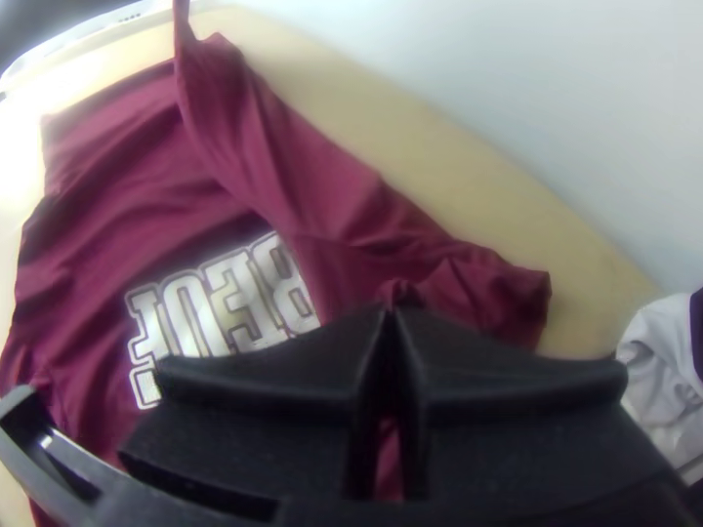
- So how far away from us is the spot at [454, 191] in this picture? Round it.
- 34 cm
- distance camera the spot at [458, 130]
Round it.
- 41 cm
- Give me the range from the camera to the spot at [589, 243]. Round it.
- 33 cm
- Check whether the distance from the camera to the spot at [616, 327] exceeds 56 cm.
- no
